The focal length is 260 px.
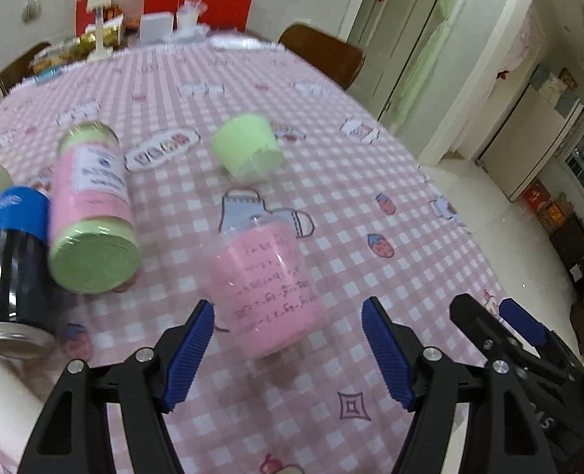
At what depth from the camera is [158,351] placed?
3.02 inches

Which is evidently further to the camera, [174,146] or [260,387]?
[174,146]

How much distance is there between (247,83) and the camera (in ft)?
1.31

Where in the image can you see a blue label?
(20, 213)

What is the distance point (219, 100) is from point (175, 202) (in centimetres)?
21.8

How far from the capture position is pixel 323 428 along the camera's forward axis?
137mm

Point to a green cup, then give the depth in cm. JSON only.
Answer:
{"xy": [247, 146], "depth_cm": 20.7}

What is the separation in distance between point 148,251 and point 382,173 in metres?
0.29

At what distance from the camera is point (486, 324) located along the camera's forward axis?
0.10 m

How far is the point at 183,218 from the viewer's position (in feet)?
0.67

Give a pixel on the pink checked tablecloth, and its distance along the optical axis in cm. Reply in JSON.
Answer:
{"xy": [326, 190], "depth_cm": 27.2}

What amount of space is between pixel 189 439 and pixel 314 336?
11.4 cm

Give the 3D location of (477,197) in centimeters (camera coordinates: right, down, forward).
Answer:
(185.9, -39.6, 206.3)

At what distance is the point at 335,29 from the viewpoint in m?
1.07

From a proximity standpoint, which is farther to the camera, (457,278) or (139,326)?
(457,278)

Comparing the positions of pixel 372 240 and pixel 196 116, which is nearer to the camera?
pixel 372 240

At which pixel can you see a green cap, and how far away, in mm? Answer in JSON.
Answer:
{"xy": [95, 257], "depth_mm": 121}

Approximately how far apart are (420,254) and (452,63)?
6.806 feet

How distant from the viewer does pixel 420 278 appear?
0.24 metres

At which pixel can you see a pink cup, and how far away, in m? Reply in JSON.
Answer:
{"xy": [265, 286], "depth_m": 0.135}

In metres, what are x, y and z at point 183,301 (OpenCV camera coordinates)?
(-0.076, 0.046, 0.166)

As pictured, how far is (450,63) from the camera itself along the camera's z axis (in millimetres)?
1378
